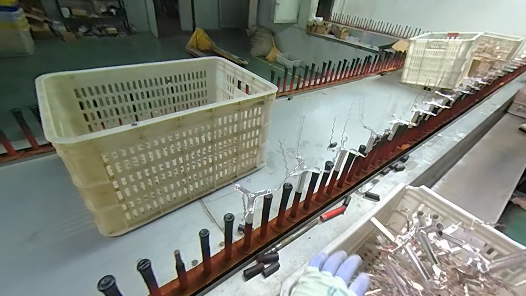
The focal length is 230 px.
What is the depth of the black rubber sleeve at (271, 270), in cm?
52.3
